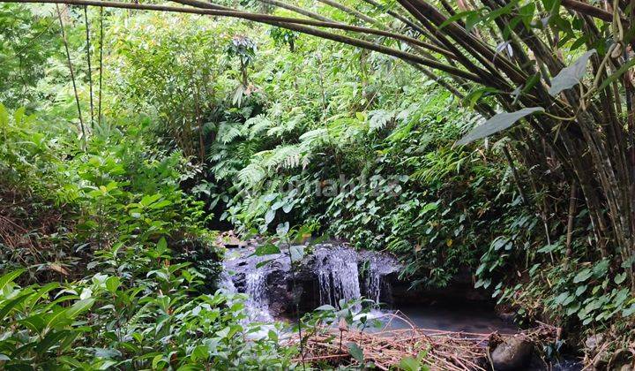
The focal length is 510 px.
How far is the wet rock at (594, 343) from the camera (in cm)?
282.0
